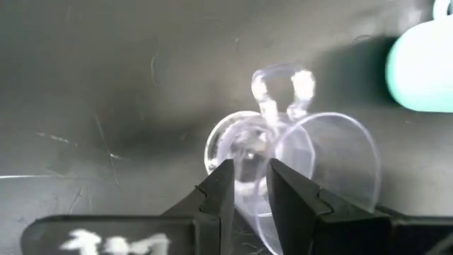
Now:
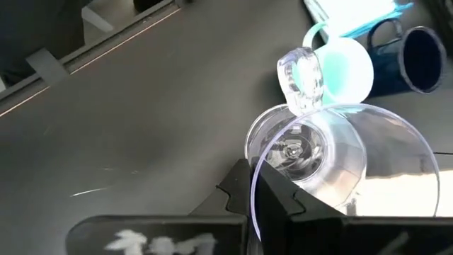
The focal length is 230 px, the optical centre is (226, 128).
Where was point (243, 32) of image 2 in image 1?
out of view
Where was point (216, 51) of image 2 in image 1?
out of view
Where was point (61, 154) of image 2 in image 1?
out of view
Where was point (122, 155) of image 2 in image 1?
[102, 118]
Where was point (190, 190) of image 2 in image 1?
hidden
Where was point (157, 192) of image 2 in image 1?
[155, 198]
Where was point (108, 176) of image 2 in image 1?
[66, 154]
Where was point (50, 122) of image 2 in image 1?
out of view
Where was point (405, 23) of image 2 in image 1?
out of view
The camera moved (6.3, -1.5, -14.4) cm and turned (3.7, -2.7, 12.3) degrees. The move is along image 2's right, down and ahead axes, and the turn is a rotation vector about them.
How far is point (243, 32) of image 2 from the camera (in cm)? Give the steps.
Same point in image 1: out of view, so can't triangulate
Depth ≈ 36.0 cm
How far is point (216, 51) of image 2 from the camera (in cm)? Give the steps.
Same point in image 1: out of view, so can't triangulate
Depth ≈ 34.3 cm
